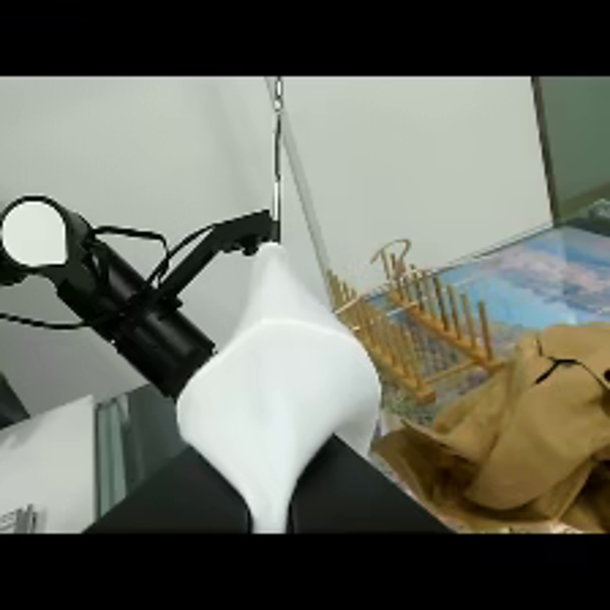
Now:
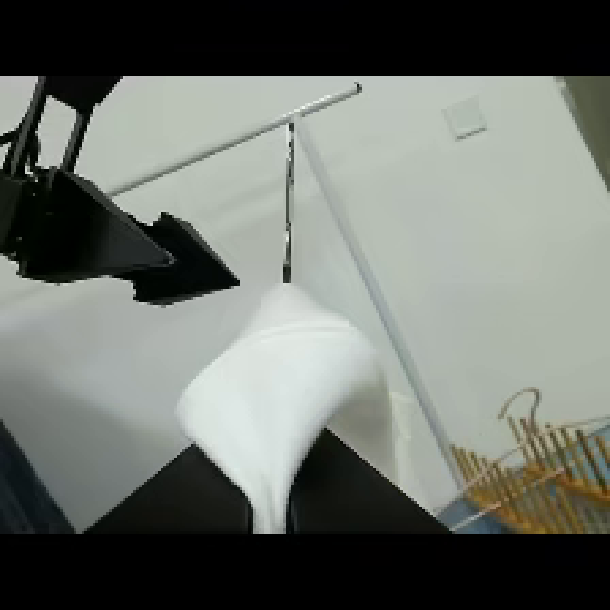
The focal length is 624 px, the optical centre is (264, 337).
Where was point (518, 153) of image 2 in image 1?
out of view
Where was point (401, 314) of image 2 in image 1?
[300, 138]
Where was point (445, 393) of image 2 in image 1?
[330, 220]
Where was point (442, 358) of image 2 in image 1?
[332, 185]
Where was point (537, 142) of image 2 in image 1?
out of view
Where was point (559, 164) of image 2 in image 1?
out of view
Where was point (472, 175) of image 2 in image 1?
out of view
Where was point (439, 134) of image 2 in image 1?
out of view
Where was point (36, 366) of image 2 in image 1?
out of view
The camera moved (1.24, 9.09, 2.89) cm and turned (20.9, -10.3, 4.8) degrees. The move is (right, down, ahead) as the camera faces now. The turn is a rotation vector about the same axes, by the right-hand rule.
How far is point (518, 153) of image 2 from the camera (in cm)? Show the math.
Same point in image 1: out of view, so can't triangulate
Depth by eye ≈ 113.5 cm
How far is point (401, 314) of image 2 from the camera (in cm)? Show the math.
Same point in image 1: (300, 138)
Lens distortion: small
Without the rotation = (300, 138) rotated by (-20.9, 10.3, -4.8) degrees = (404, 363)
Parallax in y = 363 − 314 = 49 px
Pixels from centre = 363 − 337 = 26 px
Depth = (focal length × move down − pixels from centre × move ahead) / parallax = (624 × 9.09 − 26 × 2.89) / 49 = (5672.16 − 75.14) / 49 = 5597.02 / 49 = 114.2 cm
